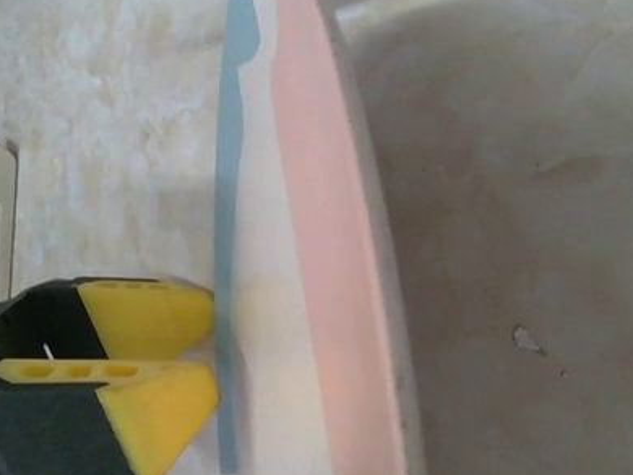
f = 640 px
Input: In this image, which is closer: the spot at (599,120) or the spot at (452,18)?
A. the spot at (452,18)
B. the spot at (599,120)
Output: B. the spot at (599,120)
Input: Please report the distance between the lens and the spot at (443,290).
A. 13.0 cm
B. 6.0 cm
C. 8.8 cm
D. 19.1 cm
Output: D. 19.1 cm
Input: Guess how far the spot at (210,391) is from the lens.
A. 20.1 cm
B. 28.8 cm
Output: A. 20.1 cm
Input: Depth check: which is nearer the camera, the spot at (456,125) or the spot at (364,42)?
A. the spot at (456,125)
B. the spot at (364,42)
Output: A. the spot at (456,125)
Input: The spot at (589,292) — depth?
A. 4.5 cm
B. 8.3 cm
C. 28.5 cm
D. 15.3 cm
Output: D. 15.3 cm
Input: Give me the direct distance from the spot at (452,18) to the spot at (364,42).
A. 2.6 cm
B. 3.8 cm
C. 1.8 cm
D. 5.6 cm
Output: B. 3.8 cm
